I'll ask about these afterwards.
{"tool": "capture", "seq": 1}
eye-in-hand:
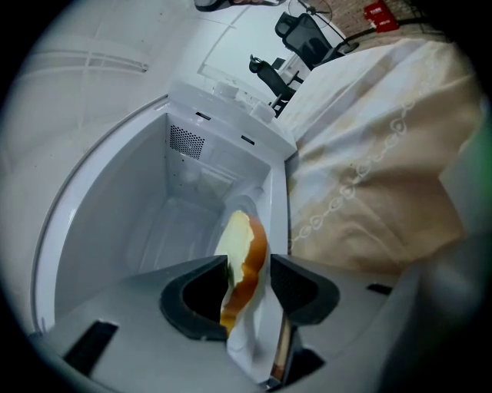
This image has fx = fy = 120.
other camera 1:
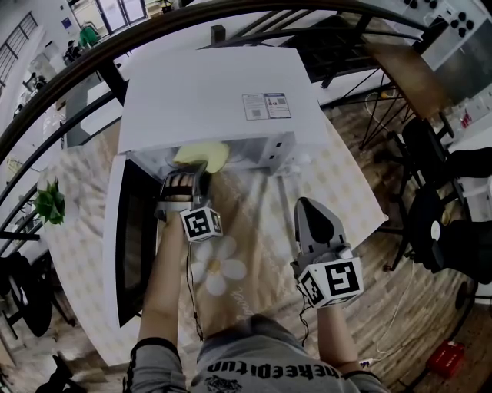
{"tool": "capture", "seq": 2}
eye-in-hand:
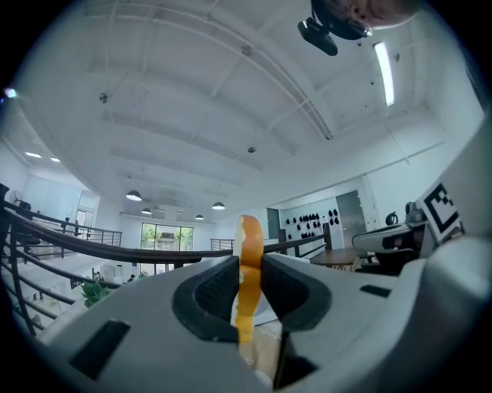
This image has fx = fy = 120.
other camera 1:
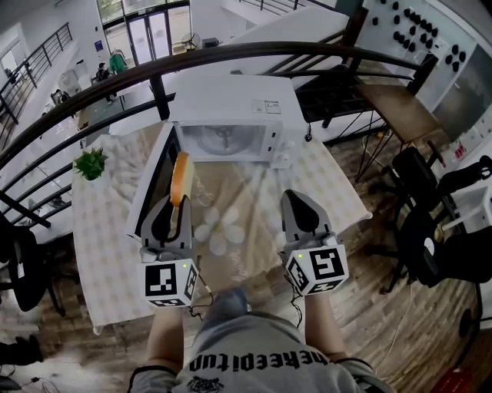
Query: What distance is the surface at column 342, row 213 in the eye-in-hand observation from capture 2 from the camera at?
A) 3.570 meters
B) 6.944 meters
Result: A)
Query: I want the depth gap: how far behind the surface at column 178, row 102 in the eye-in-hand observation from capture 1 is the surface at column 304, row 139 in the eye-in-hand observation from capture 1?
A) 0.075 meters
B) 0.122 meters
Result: A)
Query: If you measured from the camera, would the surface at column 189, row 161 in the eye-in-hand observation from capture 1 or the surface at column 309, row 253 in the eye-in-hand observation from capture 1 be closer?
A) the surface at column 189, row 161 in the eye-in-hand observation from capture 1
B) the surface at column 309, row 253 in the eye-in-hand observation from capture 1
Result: B)
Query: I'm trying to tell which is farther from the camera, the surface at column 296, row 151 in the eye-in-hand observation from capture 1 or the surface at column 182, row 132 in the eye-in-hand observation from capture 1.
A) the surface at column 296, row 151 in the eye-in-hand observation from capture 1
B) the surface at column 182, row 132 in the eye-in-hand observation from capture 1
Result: A)
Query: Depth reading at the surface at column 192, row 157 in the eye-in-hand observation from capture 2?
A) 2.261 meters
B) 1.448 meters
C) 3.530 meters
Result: C)
